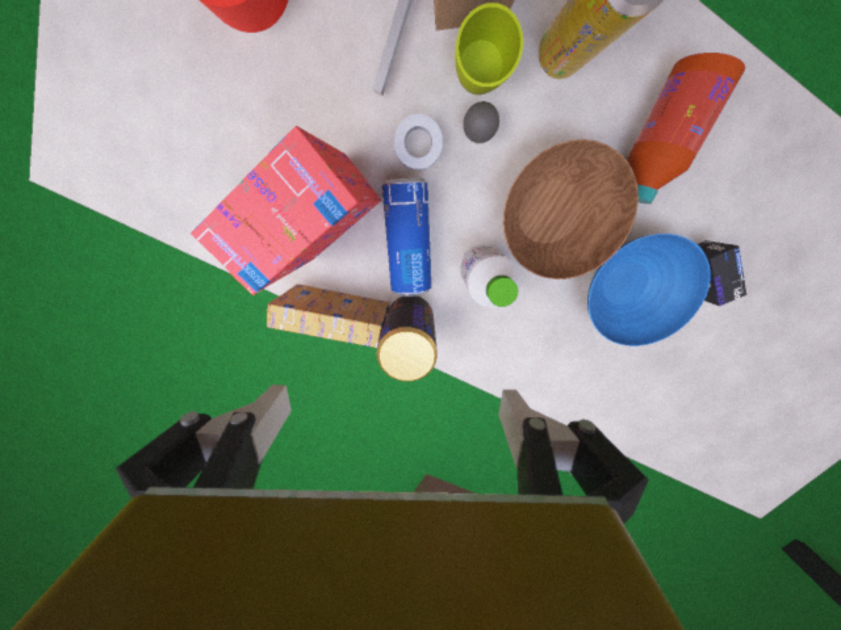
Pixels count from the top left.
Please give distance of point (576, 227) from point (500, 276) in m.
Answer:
0.164
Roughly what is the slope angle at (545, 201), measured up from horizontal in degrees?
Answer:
0
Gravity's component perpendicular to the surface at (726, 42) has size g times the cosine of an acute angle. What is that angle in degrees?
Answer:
0
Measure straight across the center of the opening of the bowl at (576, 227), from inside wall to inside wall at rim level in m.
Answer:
0.141
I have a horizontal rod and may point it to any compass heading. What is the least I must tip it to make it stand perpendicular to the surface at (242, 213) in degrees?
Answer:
90
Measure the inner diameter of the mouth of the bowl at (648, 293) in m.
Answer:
0.142
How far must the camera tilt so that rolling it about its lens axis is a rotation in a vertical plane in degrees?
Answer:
69
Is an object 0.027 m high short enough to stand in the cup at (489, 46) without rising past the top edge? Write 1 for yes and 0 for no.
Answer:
1
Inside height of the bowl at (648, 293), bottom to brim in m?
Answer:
0.046
